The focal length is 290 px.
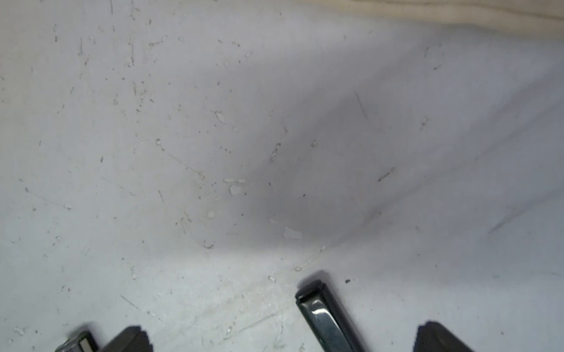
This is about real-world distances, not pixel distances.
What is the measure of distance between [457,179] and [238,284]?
0.390 feet

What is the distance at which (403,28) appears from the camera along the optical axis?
0.438 ft

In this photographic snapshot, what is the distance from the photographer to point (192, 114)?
5.86 inches

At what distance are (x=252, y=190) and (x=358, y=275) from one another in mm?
67

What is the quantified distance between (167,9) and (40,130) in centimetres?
9.6

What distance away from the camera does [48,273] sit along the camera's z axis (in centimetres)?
16.6

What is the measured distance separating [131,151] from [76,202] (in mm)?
44

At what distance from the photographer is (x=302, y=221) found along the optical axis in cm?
14.6

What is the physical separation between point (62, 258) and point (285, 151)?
14.1 centimetres

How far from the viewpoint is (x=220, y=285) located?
0.15m

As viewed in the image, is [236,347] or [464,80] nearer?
[464,80]

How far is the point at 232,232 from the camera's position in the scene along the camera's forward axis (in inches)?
5.91

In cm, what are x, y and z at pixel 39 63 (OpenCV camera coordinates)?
(-13.4, -5.8, 15.7)

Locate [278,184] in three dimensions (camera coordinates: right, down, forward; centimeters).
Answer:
(-0.2, 0.4, 14.6)

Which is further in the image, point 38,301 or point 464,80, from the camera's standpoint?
point 38,301

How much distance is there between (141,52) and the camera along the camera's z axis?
150mm

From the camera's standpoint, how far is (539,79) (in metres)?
0.13

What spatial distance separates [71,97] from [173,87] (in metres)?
0.06

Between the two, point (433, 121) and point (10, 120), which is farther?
point (10, 120)

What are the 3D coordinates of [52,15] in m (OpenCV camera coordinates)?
(-0.125, -0.081, 0.155)

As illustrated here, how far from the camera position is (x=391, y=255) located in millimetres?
141
